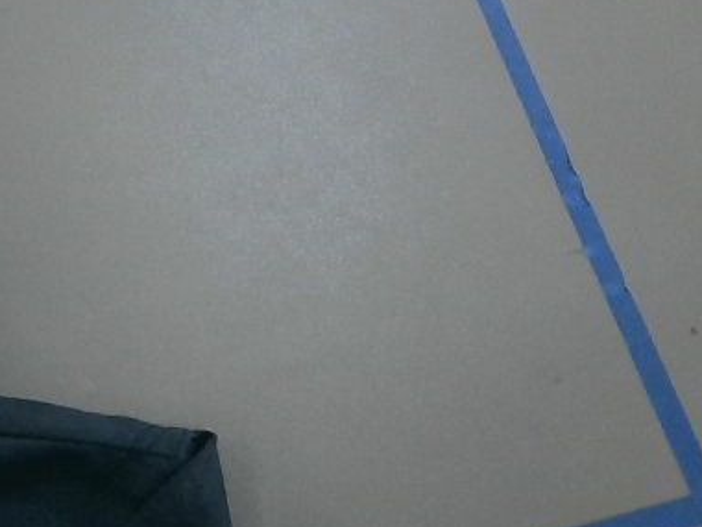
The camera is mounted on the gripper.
The depth at the spot at (457, 344) is 31.0 cm.
The estimated depth of the spot at (167, 317) from the camera is 30.1 cm.
In camera coordinates, the spot at (13, 183) has a depth of 31.4 cm.
The spot at (669, 256) is at a depth of 33.4 cm.
The distance from the camera to the spot at (311, 208) is 32.4 cm.
